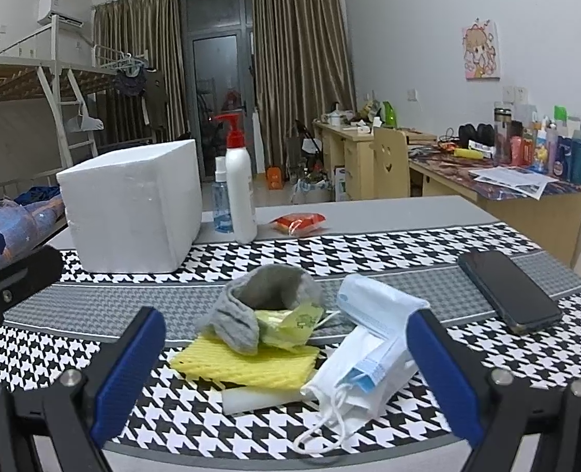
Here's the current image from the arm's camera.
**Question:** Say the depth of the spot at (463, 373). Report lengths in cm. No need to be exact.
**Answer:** 7

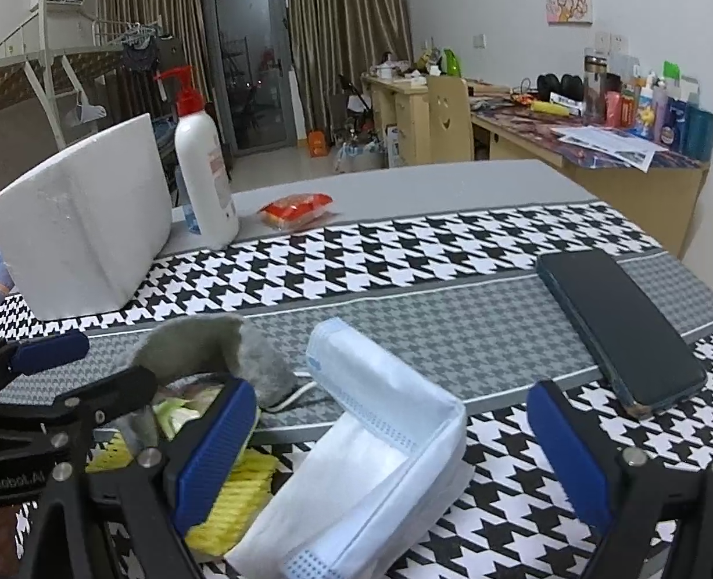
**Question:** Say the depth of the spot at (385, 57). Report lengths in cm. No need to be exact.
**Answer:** 295

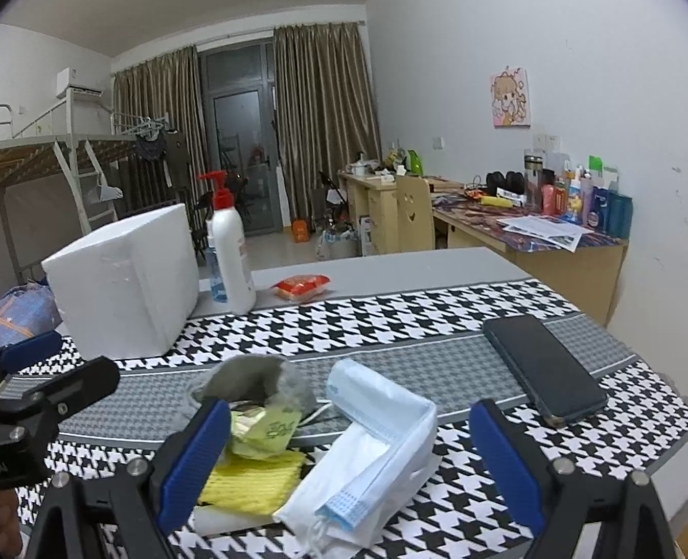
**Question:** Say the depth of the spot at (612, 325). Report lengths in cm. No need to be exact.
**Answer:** 82

